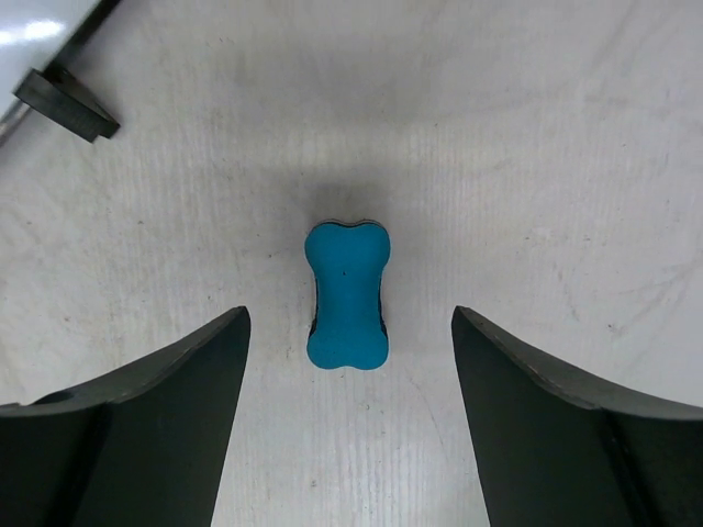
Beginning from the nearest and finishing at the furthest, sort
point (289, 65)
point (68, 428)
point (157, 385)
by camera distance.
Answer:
point (68, 428), point (157, 385), point (289, 65)

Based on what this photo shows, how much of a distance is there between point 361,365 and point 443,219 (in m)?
0.081

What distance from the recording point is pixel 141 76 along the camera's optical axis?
7.67 inches

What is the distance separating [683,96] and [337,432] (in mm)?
236

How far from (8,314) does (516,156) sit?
273mm

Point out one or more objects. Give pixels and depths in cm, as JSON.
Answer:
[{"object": "eraser", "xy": [348, 294], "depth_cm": 19.8}]

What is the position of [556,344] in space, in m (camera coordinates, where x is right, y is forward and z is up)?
(0.107, 0.223, -0.039)

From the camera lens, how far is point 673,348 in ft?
0.728

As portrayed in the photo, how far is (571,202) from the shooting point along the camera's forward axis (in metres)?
0.205

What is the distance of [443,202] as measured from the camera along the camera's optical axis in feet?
0.677

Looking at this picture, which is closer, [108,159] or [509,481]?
[509,481]

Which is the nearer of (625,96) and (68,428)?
(68,428)

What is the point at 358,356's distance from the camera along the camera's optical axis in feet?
0.676

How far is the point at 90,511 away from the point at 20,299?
8.19 inches

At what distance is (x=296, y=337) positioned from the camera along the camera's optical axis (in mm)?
225

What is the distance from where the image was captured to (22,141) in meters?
0.203

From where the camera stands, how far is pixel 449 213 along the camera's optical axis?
20.8cm

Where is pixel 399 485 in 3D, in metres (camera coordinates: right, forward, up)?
(0.027, 0.247, -0.125)
